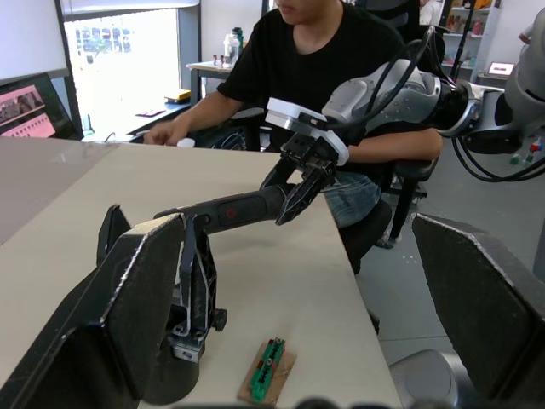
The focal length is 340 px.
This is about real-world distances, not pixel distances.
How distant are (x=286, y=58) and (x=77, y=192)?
1.975ft

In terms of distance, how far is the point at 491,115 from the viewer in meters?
0.365

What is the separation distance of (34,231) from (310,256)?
0.329 metres

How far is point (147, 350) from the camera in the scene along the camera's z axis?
0.073 m

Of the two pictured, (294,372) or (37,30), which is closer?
(294,372)

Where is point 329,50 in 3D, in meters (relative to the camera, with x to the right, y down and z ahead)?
(0.141, -0.375, 0.815)

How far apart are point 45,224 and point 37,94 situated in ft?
2.213

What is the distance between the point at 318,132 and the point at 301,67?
1.824ft

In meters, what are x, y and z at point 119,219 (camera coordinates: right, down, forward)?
(-0.088, 0.009, 0.193)

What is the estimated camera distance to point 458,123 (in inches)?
14.99

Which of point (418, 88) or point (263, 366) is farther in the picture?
point (418, 88)

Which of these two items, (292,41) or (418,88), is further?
(292,41)

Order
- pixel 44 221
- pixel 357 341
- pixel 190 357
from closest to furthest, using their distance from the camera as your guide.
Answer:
1. pixel 190 357
2. pixel 357 341
3. pixel 44 221

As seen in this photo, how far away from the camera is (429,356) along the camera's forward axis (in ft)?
1.274

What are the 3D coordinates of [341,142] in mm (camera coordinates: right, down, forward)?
(74, -66, 360)

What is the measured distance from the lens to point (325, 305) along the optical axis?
327mm

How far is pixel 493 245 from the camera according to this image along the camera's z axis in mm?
74

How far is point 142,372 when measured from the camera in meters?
0.071

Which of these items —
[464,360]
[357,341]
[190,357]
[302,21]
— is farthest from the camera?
[302,21]

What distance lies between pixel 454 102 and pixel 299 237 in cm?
23.9

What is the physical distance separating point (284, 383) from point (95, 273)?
22.5 centimetres

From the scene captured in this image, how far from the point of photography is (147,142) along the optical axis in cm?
87.3

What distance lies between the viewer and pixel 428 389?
358 mm
